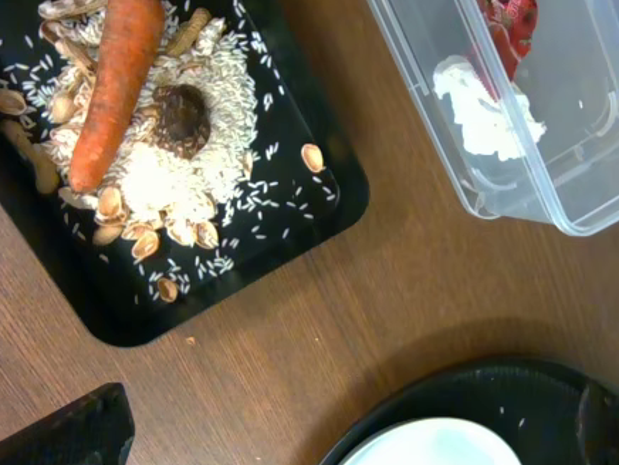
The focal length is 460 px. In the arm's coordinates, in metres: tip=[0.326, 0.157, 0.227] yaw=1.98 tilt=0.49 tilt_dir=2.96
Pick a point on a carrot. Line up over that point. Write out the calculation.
Carrot: pixel (135, 16)
Going straight down, the gripper lands at: (264, 275)
Offset right in the image ≈ -0.074 m
Offset up in the image ≈ 0.151 m
Image right, in the arm's axes = (cos(yaw), sin(yaw)) = (cos(1.98), sin(1.98)) = (-0.398, 0.917)
Image up, in the arm's axes = (-sin(yaw), cos(yaw)) = (-0.917, -0.398)
Move = offset right · image right + offset up · image up = -0.074 · (-0.398, 0.917) + 0.151 · (-0.917, -0.398) = (-0.109, -0.128) m
Goal = tip + move = (0.326, 0.157) + (-0.109, -0.128) = (0.217, 0.029) m
Length of the move = √((-0.109)² + (-0.128)²) = 0.168 m
Lined up before the move (within 0.02 m)? 0.168 ≥ 0.02, so no
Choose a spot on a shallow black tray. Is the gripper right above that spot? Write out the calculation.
Shallow black tray: pixel (104, 285)
Going straight down, the gripper lands at: (264, 275)
Offset right in the image ≈ -0.100 m
Offset up in the image ≈ -0.006 m
Image right, in the arm's axes = (cos(yaw), sin(yaw)) = (cos(1.98), sin(1.98)) = (-0.398, 0.917)
Image up, in the arm's axes = (-sin(yaw), cos(yaw)) = (-0.917, -0.398)
Move = offset right · image right + offset up · image up = -0.100 · (-0.398, 0.917) + (-0.006) · (-0.917, -0.398) = (0.045, -0.089) m
Goal = tip + move = (0.326, 0.157) + (0.045, -0.089) = (0.371, 0.068) m
Length of the move = √(0.045² + (-0.089)²) = 0.100 m
Lined up (within 0.02 m)? 0.100 ≥ 0.02, so no
